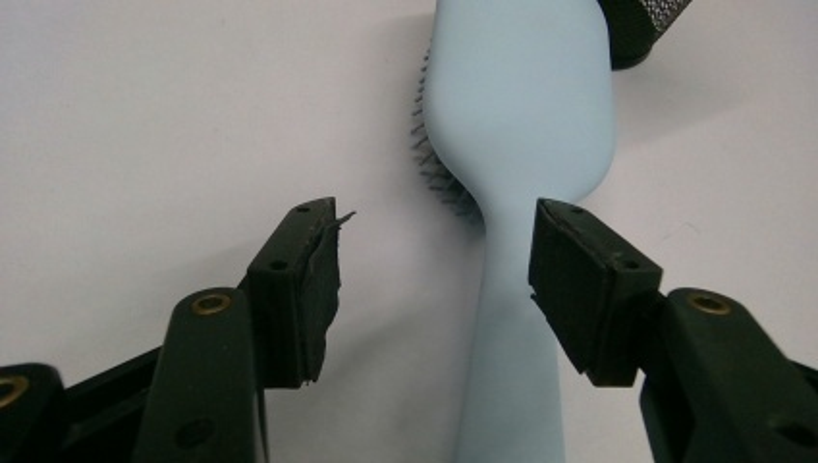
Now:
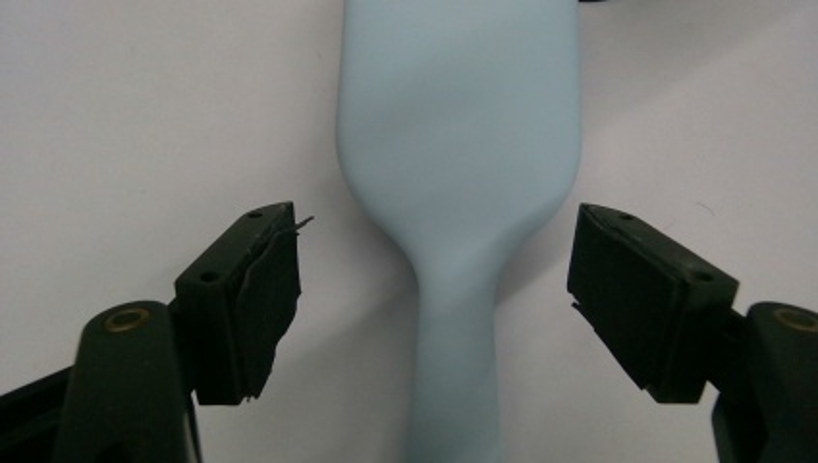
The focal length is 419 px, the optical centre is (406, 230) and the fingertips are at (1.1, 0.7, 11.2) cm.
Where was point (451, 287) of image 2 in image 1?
[518, 221]
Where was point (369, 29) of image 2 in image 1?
[455, 19]
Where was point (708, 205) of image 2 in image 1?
[694, 226]
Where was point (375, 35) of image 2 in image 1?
[460, 24]
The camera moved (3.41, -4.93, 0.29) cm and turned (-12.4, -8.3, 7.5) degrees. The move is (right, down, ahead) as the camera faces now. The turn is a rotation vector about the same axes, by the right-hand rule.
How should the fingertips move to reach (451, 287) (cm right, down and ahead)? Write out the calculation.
Match in image 1: (518, 221)
Lens distortion: small
Without the rotation = (518, 221) rotated by (12.4, 8.3, -7.5) degrees = (583, 105)
Shift in y = 105 - 287 = -182 px
Pixels from centre = 105 - 230 = -125 px
Depth = (focal length · move down - pixels from centre · move ahead) / shift = (419 · (-4.93) - (-125) · 0.29) / (-182) = (-2065.67 - (-36.25)) / (-182) = -2029.42 / (-182) = 11.2 cm
Right of the camera = (x - centre x) · depth / focal length = (451 - 406) · 11.2 / 419 = 1.2 cm
Down from the camera = (y - centre y) · depth / focal length = (287 - 230) · 11.2 / 419 = 1.5 cm
Offset = (right, down, depth) - fingertips = (1.2, 1.5, 11.2) - (1.1, 0.7, 11.2) = (0.1, 0.8, 0.0) cm
If I closed now, would that point be between the fingertips? yes
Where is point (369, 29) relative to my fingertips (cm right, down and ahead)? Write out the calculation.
Match in image 1: (455, 19)
Lens distortion: small
Without the rotation = (455, 19) rotated by (12.4, 8.3, -7.5) degrees = (491, -129)
Shift in y = -129 - 29 = -158 px
Pixels from centre = -129 - 230 = -359 px
Depth = (focal length · move down - pixels from centre · move ahead) / shift = (419 · (-4.93) - (-359) · 0.29) / (-158) = (-2065.67 - (-104.11)) / (-158) = -1961.56 / (-158) = 12.4 cm
Right of the camera = (x - centre x) · depth / focal length = (369 - 406) · 12.4 / 419 = -1.1 cm
Down from the camera = (y - centre y) · depth / focal length = (29 - 230) · 12.4 / 419 = -5.9 cm
Offset = (right, down, depth) - fingertips = (-1.1, -5.9, 12.4) - (1.1, 0.7, 11.2) = (-2.2, -6.6, 1.2) cm
If I closed now, would that point be between the fingertips? no
